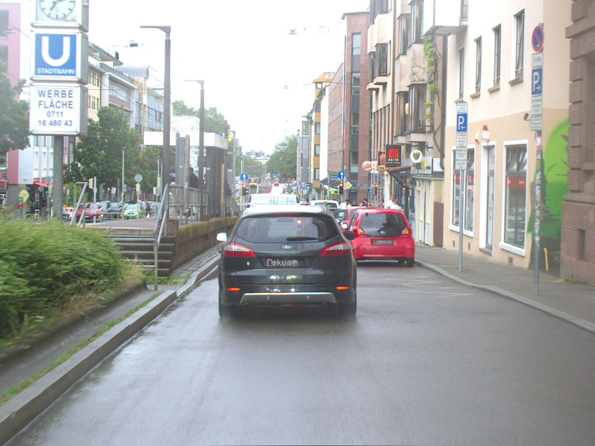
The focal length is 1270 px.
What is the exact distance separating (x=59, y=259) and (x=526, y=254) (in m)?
18.7

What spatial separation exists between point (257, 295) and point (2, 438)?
7891mm

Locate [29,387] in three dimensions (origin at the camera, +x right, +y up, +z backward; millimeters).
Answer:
(-2012, -1225, -9602)

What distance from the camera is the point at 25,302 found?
11.5m

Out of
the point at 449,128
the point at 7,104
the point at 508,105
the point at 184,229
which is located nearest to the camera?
the point at 184,229

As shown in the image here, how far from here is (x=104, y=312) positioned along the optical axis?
14743 millimetres

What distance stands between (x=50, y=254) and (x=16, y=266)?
75 centimetres

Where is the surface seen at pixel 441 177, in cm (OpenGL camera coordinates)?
(514, 163, -4558)

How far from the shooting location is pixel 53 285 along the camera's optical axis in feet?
42.7

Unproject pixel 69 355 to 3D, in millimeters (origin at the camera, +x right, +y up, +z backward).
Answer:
(-2041, -1185, -11448)

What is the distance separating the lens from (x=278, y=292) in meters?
15.4

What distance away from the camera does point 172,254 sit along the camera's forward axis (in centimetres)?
2454

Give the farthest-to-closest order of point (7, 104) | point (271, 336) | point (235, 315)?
point (7, 104), point (235, 315), point (271, 336)

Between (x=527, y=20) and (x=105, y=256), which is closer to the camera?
(x=105, y=256)

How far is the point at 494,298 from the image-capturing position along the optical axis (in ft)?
65.5

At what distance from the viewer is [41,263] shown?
40.5 ft

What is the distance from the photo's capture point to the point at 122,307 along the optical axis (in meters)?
16.3

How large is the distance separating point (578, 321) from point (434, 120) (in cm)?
3275

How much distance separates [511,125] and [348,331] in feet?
58.3

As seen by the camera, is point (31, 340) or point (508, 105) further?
point (508, 105)

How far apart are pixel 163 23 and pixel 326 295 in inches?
449

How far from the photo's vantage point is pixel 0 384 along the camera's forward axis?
9.73 meters

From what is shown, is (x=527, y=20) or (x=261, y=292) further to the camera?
(x=527, y=20)
